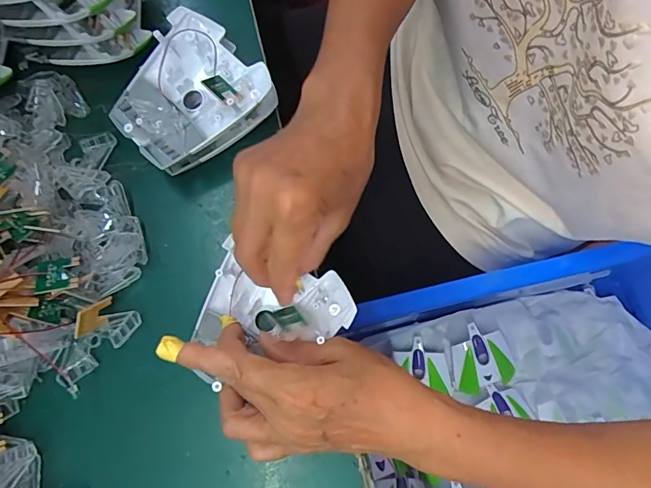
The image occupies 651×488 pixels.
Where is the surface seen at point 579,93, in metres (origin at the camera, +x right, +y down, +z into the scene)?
(0.152, -0.090, 0.252)

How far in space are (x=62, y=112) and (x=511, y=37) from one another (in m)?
0.348

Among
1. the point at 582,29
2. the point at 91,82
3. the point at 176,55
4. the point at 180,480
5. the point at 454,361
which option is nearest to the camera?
the point at 582,29

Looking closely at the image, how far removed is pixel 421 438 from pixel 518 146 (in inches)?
9.43

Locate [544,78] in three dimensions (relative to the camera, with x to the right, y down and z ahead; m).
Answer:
(0.149, -0.113, 0.288)

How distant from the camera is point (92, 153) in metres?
0.345

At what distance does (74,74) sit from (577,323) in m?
0.738

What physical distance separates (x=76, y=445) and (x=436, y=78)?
414mm

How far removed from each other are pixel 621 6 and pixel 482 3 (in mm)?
109

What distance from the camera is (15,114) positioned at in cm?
36.4

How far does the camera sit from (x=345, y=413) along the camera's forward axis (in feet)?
0.833

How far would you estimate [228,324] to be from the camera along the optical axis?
30.4 centimetres

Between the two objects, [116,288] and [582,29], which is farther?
[116,288]

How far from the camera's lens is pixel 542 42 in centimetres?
27.4

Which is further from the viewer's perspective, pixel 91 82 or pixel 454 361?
pixel 454 361

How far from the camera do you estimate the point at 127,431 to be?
0.314 meters

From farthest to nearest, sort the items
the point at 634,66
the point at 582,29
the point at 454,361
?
1. the point at 454,361
2. the point at 582,29
3. the point at 634,66

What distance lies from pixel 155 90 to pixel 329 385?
25.6cm

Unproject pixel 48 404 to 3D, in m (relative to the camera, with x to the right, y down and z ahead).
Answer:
(-0.197, 0.114, 0.316)

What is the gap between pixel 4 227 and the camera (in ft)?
1.029

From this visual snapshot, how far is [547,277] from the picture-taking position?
1.265 feet

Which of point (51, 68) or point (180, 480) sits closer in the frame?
point (180, 480)

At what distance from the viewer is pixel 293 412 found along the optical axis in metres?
0.252
